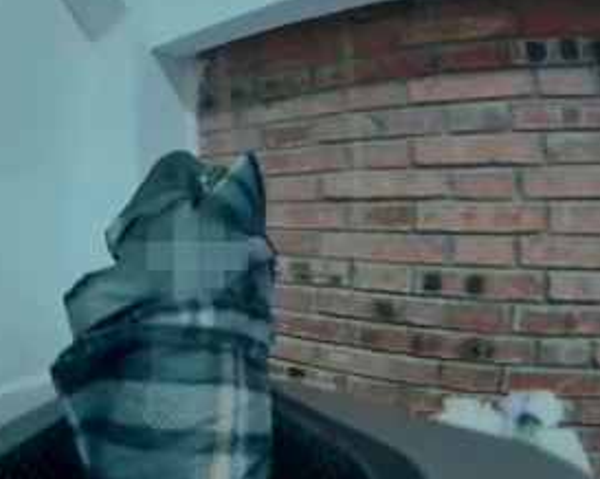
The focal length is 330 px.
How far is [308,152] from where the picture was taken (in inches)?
27.81

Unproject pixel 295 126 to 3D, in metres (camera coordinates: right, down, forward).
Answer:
(-0.001, -0.241, 0.707)

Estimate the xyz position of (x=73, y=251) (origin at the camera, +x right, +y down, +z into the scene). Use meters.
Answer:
(-0.481, 0.034, 0.602)

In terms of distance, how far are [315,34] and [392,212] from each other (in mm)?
404

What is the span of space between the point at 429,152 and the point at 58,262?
0.775 metres

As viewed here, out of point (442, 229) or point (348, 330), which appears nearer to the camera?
point (442, 229)

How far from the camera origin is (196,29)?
57.8cm

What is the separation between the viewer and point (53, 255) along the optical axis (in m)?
0.553

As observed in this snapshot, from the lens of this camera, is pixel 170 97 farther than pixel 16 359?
Yes

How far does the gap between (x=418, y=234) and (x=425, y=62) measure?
0.323 m

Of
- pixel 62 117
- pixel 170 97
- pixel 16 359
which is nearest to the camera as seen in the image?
pixel 16 359

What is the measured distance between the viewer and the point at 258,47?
0.707 m

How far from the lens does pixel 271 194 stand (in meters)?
0.738

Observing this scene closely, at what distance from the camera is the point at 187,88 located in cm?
75.0

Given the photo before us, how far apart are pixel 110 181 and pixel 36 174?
0.162m

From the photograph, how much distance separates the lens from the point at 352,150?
680 mm

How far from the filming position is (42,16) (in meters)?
0.473
